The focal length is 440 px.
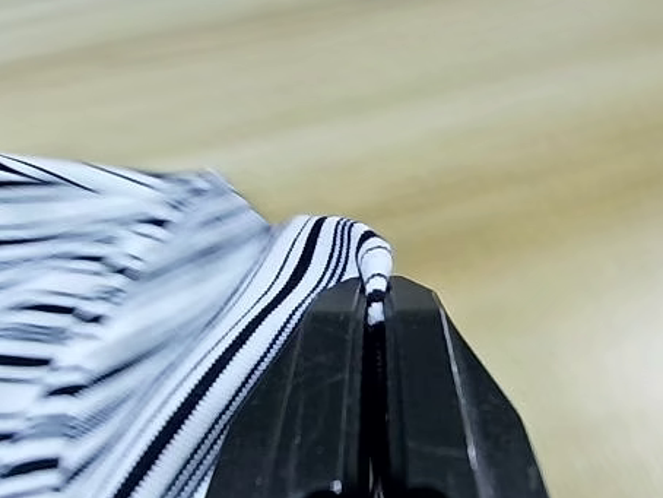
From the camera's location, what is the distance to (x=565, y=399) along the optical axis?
10.4 cm

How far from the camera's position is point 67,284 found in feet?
0.473

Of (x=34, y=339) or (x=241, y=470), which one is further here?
(x=34, y=339)

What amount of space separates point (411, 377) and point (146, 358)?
3.37 inches

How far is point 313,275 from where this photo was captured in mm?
130

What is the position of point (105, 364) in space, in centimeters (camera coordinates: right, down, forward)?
(-5.9, 3.0, 12.4)

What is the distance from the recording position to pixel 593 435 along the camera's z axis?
0.097 metres

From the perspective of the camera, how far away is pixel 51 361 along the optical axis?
12.7 cm

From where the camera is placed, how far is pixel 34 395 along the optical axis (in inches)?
4.79

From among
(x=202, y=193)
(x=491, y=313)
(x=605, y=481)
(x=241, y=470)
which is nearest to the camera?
(x=241, y=470)

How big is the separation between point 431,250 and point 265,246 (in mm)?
53

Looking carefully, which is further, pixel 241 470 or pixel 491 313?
pixel 491 313

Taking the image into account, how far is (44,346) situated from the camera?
13.1 cm

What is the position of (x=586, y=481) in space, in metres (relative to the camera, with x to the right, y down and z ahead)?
(0.056, 0.052, 0.091)

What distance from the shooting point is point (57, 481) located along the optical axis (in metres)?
0.105

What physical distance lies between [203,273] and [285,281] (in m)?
0.026

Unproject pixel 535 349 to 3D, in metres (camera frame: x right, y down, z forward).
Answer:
(0.055, 0.027, 0.114)

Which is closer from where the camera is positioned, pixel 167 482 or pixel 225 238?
pixel 167 482

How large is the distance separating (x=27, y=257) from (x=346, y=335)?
12.9 centimetres

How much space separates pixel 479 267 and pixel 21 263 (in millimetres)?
144

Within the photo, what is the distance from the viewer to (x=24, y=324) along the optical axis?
13.6cm

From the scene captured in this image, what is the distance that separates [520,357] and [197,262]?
0.099m

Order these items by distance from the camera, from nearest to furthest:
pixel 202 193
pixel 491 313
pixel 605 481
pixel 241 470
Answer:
1. pixel 241 470
2. pixel 605 481
3. pixel 491 313
4. pixel 202 193
